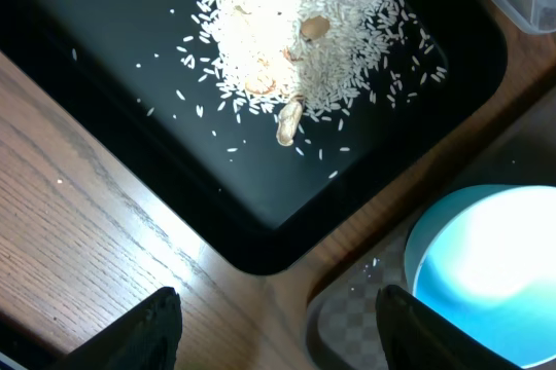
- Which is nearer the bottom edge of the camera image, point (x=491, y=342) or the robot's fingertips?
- Point (x=491, y=342).
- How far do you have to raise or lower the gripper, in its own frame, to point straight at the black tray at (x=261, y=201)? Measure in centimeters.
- 3.7 cm down.
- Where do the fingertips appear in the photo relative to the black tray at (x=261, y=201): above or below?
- Below.
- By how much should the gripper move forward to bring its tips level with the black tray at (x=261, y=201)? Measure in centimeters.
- 12.6 cm.
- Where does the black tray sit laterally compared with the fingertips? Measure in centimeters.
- 1.0 cm left.
